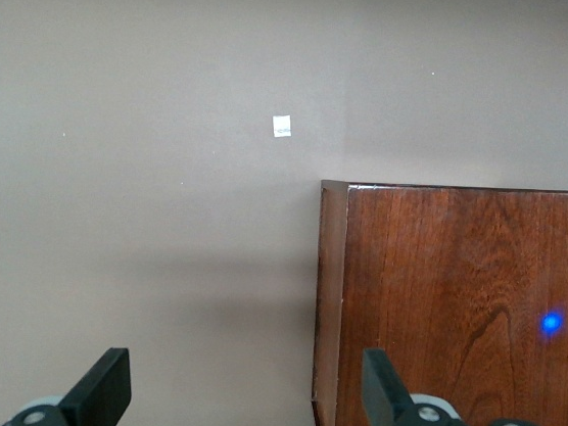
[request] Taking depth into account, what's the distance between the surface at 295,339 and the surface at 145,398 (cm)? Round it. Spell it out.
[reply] twenty-five centimetres
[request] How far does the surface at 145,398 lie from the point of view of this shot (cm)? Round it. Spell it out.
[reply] sixty centimetres
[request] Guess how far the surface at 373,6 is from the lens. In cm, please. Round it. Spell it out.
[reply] fifty-six centimetres
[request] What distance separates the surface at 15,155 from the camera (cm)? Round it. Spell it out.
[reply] fifty-five centimetres
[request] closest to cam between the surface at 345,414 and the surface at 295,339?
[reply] the surface at 345,414
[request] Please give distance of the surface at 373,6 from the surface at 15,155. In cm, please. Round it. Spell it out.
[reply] fifty-five centimetres
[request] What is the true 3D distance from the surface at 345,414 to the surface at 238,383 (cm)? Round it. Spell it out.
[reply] twenty-five centimetres
